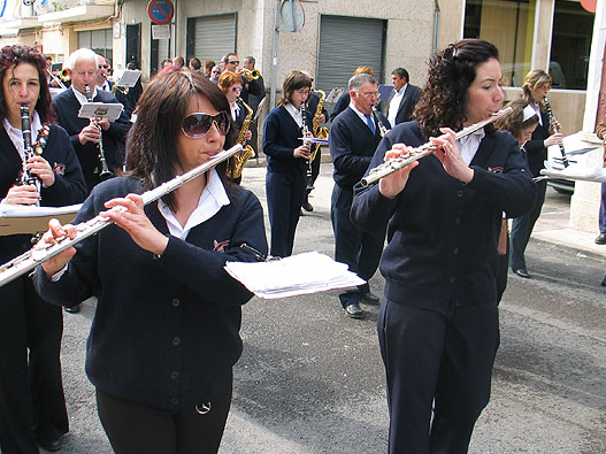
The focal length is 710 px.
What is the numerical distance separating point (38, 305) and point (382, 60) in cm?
1459

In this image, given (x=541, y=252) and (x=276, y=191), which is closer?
(x=276, y=191)

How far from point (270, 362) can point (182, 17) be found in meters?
15.8

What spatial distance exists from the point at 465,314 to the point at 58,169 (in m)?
2.11

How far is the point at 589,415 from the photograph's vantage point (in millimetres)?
4315

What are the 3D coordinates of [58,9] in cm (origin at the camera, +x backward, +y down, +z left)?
(-2843, -885, 998)

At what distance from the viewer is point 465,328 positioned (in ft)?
9.33

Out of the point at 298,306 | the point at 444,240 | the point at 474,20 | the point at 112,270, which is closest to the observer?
the point at 112,270

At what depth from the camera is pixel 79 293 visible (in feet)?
7.18

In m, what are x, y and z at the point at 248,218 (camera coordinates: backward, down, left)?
(-2.29, -0.03, 0.18)

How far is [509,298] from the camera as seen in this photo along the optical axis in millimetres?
6638

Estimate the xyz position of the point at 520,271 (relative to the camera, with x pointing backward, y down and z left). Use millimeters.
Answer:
(-7412, 466, -2257)

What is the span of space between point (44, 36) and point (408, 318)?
33683 millimetres

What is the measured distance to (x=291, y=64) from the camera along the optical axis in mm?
16014

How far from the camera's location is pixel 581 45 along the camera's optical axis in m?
19.0

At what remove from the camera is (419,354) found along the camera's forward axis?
2816 millimetres

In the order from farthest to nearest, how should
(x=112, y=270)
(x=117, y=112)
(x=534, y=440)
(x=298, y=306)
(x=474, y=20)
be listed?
1. (x=474, y=20)
2. (x=298, y=306)
3. (x=117, y=112)
4. (x=534, y=440)
5. (x=112, y=270)

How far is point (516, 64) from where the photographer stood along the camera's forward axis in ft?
60.4

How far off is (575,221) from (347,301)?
4807mm

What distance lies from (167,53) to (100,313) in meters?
19.0

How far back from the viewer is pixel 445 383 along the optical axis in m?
2.93

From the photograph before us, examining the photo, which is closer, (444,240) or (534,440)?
(444,240)
